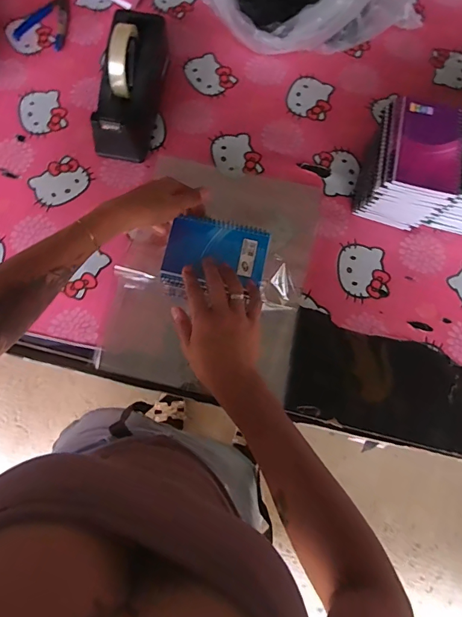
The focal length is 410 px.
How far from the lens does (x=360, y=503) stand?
1490 mm

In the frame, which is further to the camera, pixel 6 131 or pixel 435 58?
pixel 435 58

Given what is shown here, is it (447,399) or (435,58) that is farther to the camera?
(435,58)

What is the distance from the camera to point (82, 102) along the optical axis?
62.6 cm

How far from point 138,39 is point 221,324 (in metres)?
0.434

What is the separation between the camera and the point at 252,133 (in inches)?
24.98

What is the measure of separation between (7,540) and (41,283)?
0.830ft

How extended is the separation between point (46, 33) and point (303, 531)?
0.825 metres

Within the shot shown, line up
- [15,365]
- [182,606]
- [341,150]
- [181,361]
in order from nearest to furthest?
1. [182,606]
2. [181,361]
3. [341,150]
4. [15,365]

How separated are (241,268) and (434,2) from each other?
25.91 inches

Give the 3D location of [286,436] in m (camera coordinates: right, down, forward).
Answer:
(0.059, 0.136, 0.475)

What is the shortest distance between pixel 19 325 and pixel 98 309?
0.159 meters

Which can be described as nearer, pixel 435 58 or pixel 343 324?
pixel 343 324

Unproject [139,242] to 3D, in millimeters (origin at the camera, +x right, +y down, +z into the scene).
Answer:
(-139, -103, 604)

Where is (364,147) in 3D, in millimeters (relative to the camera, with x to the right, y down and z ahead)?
(215, -263, 641)

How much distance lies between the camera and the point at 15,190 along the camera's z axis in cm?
59.4

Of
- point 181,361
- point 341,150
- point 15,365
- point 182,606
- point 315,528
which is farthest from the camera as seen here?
point 15,365

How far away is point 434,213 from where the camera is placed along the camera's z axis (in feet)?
1.866

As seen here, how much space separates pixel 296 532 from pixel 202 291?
0.271 metres

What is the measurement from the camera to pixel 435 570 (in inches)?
59.07

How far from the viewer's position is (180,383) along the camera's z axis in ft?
1.877

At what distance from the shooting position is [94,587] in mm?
239

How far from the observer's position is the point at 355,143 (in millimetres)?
643
